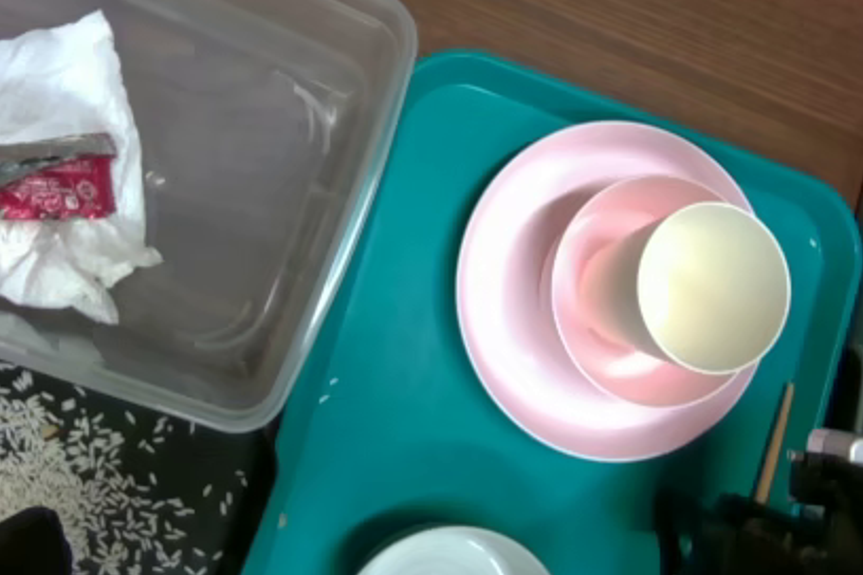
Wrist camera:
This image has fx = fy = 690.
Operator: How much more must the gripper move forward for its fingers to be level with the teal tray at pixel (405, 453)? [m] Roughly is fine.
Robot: Roughly 0.23 m.
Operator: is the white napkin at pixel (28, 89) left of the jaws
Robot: Yes.
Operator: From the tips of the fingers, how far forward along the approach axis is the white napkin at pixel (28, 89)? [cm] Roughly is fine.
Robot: Roughly 26 cm.
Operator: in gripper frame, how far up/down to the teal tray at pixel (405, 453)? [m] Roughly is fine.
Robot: Down 0.17 m.
